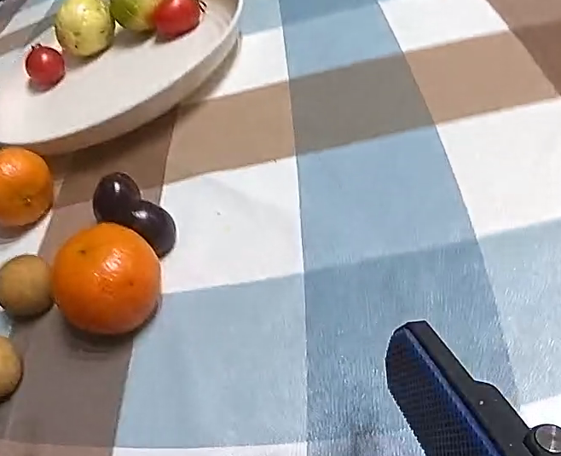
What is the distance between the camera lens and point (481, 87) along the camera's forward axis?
9.22 inches

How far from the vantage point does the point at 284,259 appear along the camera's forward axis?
201 millimetres

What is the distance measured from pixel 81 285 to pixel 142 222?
0.04 metres

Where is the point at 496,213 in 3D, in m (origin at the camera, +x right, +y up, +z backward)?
(0.083, 0.004, -0.187)

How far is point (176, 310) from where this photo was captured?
0.20 m

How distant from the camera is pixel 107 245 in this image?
17.9 cm

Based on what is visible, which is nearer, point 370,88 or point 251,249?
point 251,249

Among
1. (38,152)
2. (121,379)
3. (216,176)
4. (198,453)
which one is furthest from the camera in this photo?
(38,152)

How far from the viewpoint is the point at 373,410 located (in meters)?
0.15

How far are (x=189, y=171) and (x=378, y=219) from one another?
0.323ft

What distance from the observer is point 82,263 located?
0.577 feet

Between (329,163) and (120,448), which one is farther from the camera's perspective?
(329,163)

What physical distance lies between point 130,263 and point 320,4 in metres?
0.24

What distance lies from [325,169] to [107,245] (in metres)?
0.10

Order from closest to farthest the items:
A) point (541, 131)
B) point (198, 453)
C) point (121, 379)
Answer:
point (198, 453), point (121, 379), point (541, 131)

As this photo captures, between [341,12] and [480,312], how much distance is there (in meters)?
0.22

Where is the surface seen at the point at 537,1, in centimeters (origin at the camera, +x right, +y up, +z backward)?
(16.2, 12.9, -26.8)

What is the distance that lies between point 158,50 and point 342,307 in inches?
9.49

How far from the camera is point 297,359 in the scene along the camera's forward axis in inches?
6.76

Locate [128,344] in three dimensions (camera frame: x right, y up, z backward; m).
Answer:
(-0.057, -0.045, -0.191)

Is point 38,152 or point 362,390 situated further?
point 38,152

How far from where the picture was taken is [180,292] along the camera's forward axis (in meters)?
0.20

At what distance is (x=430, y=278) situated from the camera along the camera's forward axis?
0.18 metres
